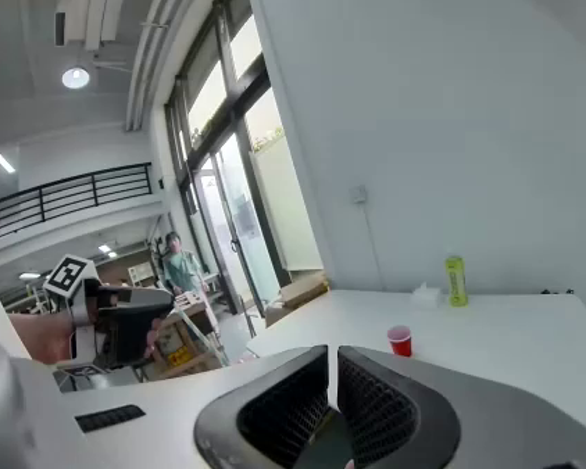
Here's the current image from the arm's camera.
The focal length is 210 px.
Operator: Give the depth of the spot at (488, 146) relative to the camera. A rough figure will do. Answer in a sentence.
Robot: The camera is separated from the spot at (488, 146) by 0.5 m.
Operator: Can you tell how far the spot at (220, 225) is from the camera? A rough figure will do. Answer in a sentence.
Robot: The spot at (220, 225) lies at roughly 3.2 m from the camera.
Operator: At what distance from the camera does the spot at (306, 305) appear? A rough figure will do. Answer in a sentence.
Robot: The camera's distance to the spot at (306, 305) comes out to 1.1 m.
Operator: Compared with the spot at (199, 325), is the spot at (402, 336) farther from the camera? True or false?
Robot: false
